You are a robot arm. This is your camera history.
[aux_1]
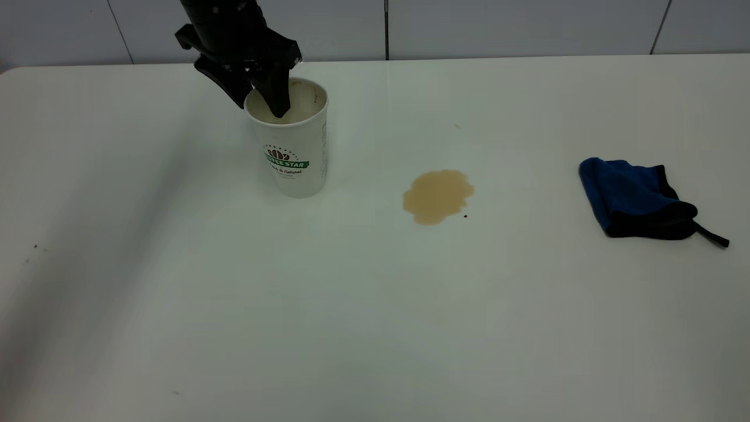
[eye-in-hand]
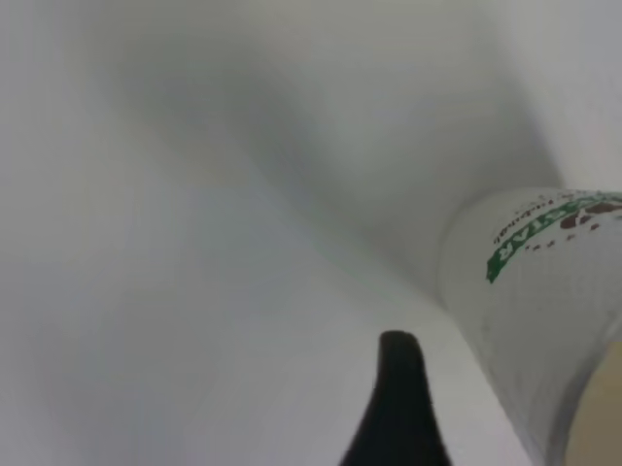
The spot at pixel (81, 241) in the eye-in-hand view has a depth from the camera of 8.6 inches.
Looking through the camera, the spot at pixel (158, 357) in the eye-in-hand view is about 9.2 inches away.
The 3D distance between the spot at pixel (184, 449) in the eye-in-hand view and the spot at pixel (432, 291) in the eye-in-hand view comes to 4.7 inches.
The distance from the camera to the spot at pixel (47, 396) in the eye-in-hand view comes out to 9.1 inches.
